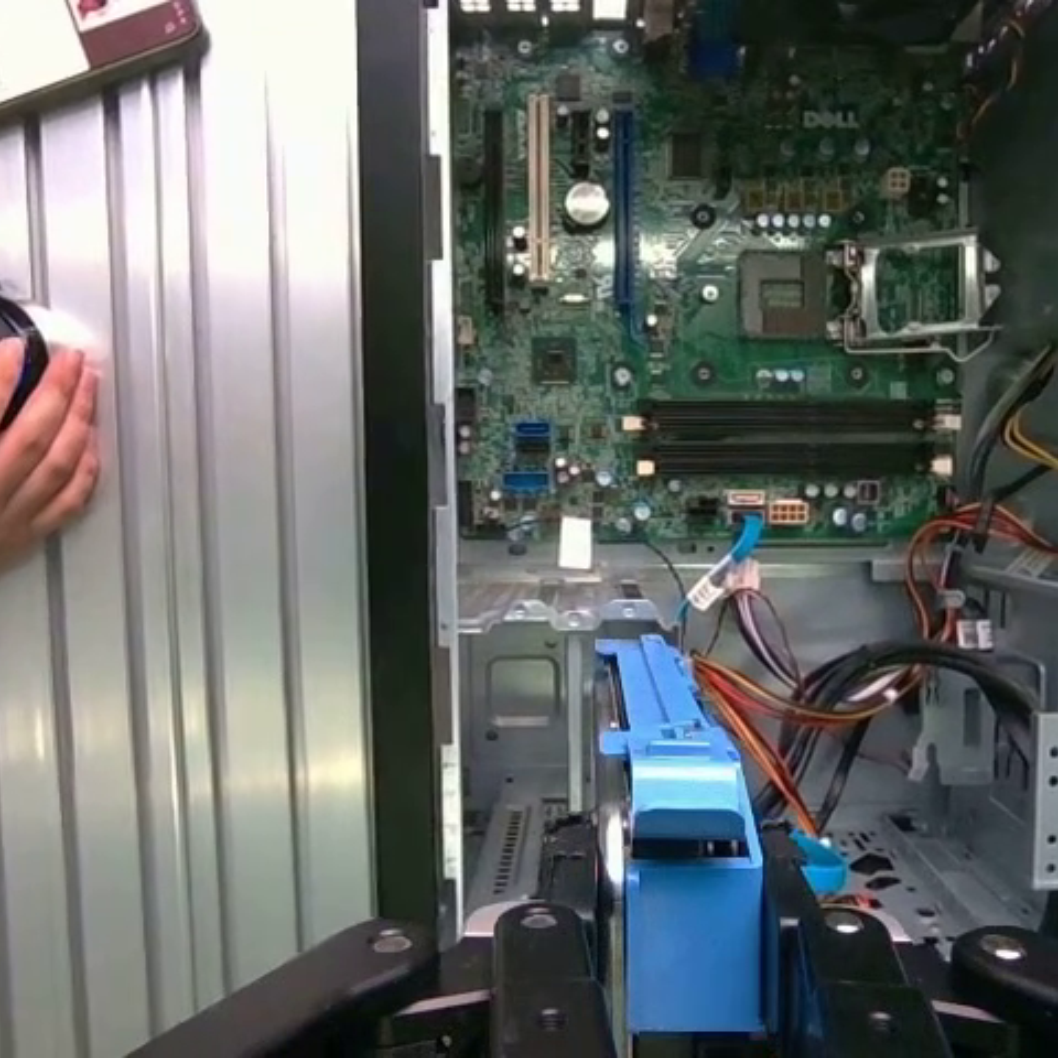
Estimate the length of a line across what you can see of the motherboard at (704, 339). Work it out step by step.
True size ≈ 23.0 cm
Edges: (701, 538), (710, 51)
Size in pixels = √((710 − 701)² + (538 − 51)²) = 487 px
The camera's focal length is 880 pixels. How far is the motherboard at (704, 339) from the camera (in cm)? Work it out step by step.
Depth = focal length × true size ÷ size in pixels = 880 × 23.0 ÷ 487 = 41.6 cm
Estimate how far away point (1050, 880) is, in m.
0.291
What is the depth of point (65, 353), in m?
0.418
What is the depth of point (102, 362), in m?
0.431
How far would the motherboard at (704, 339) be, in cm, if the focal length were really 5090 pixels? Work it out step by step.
Depth = focal length × true size ÷ size in pixels = 5090 × 23.0 ÷ 487 = 240.4 cm
